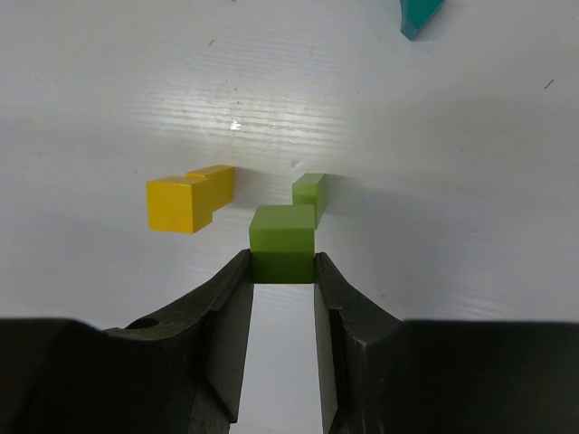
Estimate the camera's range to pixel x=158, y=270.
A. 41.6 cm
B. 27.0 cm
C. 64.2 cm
B.
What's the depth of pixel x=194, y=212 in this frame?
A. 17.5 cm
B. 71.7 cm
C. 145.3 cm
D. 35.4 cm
A.
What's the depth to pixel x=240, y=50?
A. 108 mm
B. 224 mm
B.
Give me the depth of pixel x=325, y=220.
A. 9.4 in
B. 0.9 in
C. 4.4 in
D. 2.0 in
A.
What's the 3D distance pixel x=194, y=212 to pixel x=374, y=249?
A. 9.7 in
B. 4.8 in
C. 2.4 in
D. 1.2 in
B.
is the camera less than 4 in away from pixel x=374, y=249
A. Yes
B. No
B.
